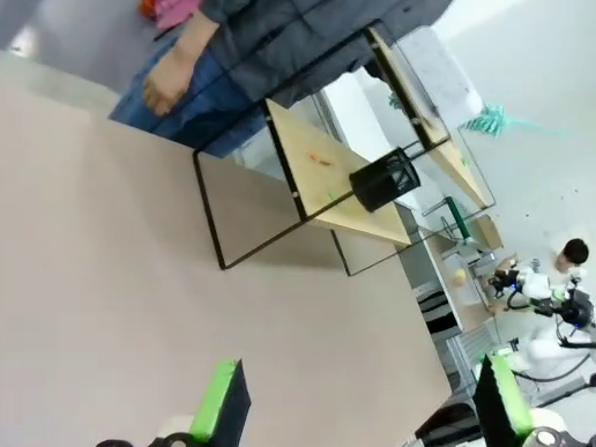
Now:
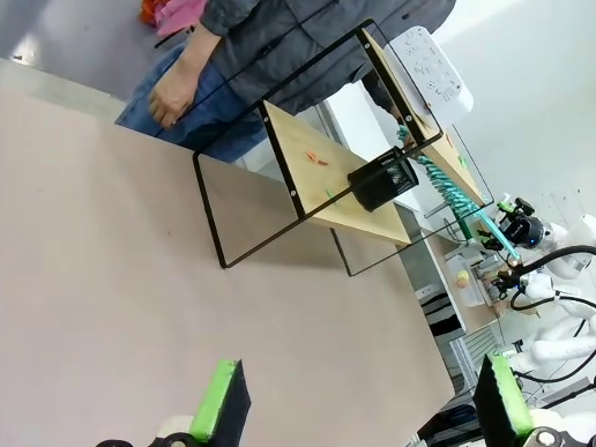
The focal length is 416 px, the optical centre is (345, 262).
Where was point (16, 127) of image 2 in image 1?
[12, 124]
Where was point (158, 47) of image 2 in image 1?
[157, 40]
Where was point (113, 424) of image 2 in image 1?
[112, 432]
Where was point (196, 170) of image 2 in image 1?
[196, 169]
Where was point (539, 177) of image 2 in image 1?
[538, 176]
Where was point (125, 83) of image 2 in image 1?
[122, 76]
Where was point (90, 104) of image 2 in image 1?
[88, 97]
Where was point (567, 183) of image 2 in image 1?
[565, 183]
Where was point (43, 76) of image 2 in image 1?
[40, 69]
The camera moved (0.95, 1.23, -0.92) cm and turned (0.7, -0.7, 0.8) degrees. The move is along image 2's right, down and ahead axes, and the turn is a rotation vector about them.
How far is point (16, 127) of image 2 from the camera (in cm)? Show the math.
In image 1: (12, 124)
Lens distortion: too large to triangulate
Estimated depth ≈ 38.9 cm
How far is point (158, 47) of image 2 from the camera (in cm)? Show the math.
In image 1: (157, 40)
Lens distortion: too large to triangulate
Estimated depth ≈ 180.2 cm
